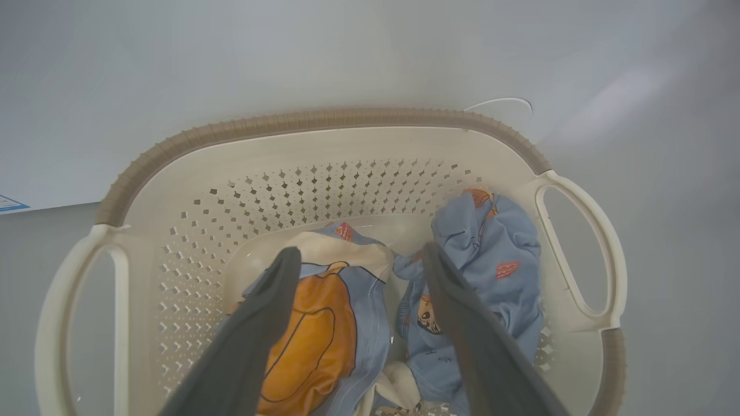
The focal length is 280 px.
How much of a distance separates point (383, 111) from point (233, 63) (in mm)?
104

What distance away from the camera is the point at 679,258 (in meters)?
0.377

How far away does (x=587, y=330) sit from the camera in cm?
18.8

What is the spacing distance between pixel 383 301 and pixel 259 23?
22.1 cm

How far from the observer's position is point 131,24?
0.126 meters

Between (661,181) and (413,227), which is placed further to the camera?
(661,181)

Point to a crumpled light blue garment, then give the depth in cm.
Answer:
(491, 260), 20.7 cm

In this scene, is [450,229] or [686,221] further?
[686,221]

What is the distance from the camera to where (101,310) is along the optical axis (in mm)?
264

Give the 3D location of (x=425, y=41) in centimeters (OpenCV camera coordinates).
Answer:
(3.3, -11.0, 16.7)

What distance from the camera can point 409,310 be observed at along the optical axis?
0.273m

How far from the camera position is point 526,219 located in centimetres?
21.5

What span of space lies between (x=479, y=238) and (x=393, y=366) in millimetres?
135

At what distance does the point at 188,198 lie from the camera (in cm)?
19.6

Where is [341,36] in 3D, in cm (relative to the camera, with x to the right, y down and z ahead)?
(-1.6, -10.4, 15.4)

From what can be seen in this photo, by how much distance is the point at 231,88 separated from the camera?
0.172 meters

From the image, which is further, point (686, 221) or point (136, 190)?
point (686, 221)

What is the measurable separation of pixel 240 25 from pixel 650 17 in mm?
257
